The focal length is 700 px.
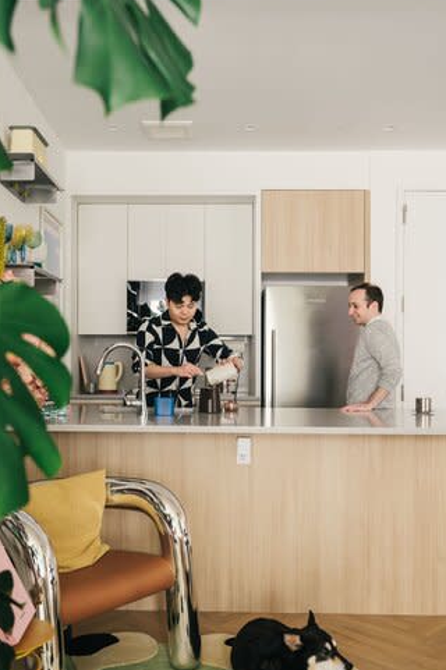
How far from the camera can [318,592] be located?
291 cm

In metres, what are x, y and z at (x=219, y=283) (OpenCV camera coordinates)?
(-0.03, -0.38, 5.11)

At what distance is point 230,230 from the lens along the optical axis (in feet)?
16.8

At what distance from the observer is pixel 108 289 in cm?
513

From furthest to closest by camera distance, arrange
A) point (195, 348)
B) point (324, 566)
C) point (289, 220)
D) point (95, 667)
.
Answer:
point (289, 220)
point (195, 348)
point (324, 566)
point (95, 667)

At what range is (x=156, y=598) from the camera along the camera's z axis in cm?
293

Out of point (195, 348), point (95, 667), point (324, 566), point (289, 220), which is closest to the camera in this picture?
point (95, 667)

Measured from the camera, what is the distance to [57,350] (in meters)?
0.51

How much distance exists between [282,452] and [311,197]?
2531 millimetres

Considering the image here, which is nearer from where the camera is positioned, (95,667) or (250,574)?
(95,667)

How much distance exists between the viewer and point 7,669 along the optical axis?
2.33ft

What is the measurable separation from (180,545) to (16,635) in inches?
36.1

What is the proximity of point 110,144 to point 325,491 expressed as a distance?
3.02m

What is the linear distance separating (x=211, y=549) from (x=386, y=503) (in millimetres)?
767

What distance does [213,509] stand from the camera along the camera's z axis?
116 inches

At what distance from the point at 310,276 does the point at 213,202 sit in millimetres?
922

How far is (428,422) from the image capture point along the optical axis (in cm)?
292

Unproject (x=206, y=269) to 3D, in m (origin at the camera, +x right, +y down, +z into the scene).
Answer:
(-0.12, -0.48, 5.12)

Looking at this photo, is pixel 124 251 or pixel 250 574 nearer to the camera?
pixel 250 574

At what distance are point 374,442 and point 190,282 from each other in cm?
127

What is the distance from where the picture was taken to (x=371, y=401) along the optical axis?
3.49 m

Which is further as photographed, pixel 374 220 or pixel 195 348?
pixel 374 220

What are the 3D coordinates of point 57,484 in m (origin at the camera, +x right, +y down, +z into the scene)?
(-0.53, 0.48, 2.22)
